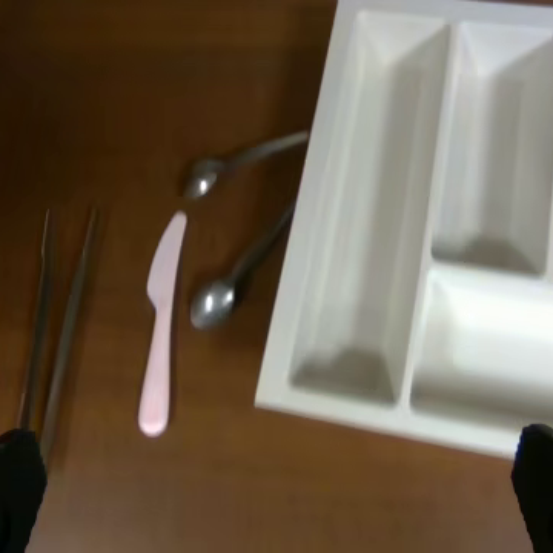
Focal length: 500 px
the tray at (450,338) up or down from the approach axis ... Down.
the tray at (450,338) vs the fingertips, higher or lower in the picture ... Higher.
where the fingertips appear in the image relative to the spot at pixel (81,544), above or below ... Above.
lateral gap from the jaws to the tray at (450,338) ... Right by 12.4 cm.
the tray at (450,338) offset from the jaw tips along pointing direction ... 24.1 cm.
